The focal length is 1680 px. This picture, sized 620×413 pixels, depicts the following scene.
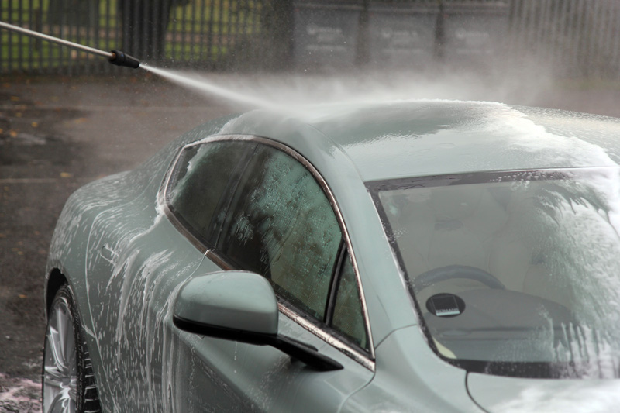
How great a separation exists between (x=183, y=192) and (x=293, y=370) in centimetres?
252

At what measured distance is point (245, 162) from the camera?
577 cm

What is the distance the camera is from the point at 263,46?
30469mm

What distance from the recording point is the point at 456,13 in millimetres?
31484

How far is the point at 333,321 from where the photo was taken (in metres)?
4.23

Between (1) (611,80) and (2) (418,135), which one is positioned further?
(1) (611,80)

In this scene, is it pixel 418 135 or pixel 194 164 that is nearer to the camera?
pixel 418 135

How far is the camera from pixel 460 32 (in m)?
31.5

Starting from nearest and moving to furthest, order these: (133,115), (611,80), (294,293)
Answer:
1. (294,293)
2. (133,115)
3. (611,80)

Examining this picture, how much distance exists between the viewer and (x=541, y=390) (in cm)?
351

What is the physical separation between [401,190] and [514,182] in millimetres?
326

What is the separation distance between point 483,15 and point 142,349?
27109 mm

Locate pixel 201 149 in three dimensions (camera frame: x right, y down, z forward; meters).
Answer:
(-0.43, -0.22, 6.62)

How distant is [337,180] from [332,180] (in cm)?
3

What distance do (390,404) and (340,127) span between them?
180 cm

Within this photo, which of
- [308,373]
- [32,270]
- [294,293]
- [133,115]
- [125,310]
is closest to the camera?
[308,373]

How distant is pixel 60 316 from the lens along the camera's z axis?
289 inches

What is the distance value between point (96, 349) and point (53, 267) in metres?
1.26

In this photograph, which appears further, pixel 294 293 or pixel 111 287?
pixel 111 287

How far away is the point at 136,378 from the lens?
5.60 m

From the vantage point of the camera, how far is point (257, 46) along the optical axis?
3053 cm

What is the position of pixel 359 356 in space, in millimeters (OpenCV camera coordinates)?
(114, 349, 3898)

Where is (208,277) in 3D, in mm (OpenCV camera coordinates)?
(-249, 175, 4133)
